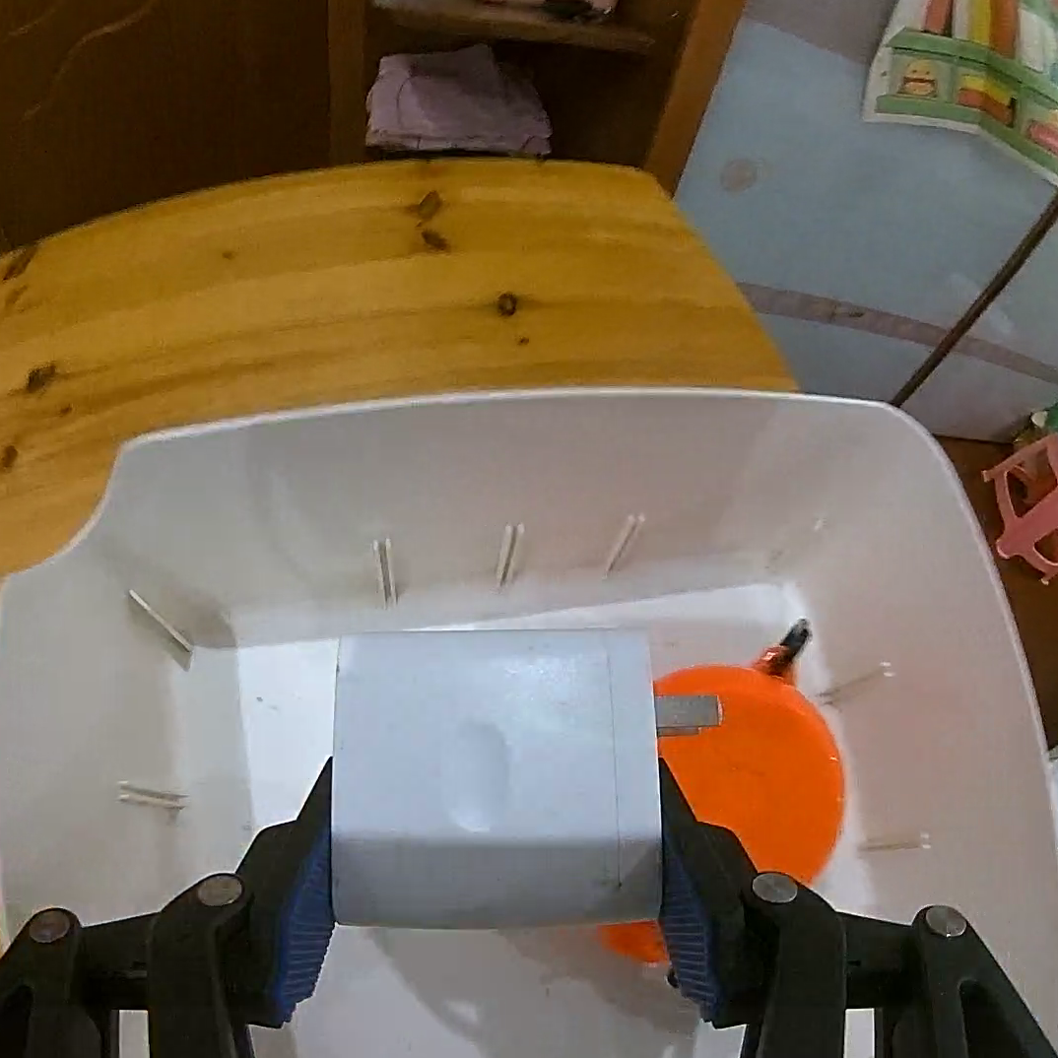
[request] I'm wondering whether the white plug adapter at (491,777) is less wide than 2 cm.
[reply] no
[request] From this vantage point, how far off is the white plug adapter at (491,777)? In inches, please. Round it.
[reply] Looks like 4 in.
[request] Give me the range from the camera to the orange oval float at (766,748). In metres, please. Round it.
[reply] About 0.14 m.
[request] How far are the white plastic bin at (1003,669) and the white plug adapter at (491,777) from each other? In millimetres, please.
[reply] Looks like 145 mm.
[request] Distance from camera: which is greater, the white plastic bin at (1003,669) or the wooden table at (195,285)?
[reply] The wooden table, I'd say.
